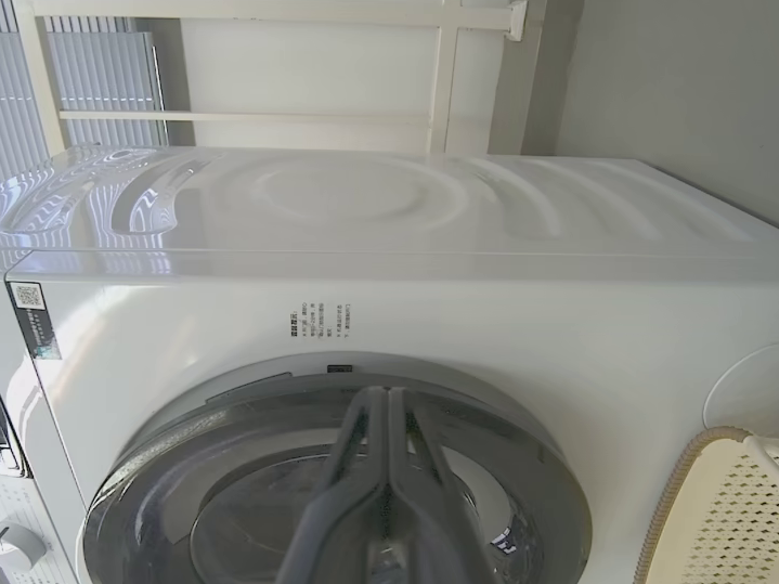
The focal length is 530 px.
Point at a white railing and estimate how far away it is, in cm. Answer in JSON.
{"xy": [445, 15], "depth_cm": 100.7}
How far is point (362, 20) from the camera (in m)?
1.02
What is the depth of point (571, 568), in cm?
48.5
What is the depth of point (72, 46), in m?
1.05
